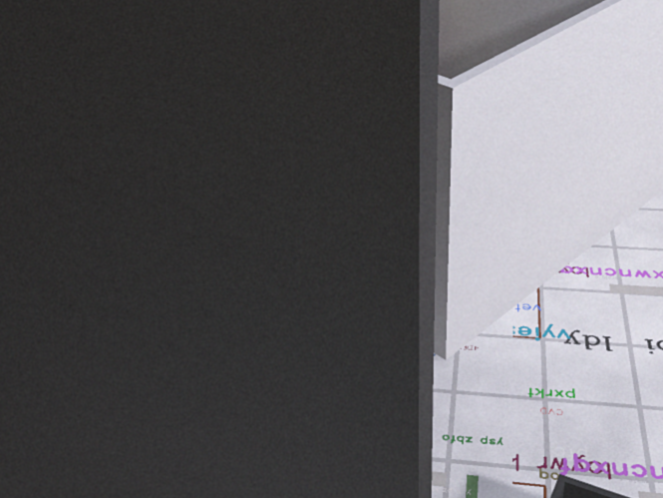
Query: What depth does the camera see the surface at (475, 28) at? Measure in millimetres. Tell me briefly.
Result: About 711 mm from the camera.
Query: the depth at the surface at (467, 390)? Measure in millimetres. Tell me briefly.
Result: Depth: 486 mm.
Query: What's nearer the camera in this picture, the surface at (549, 86) or the surface at (138, 104)? Answer in a sentence.
Result: That's the surface at (138, 104).
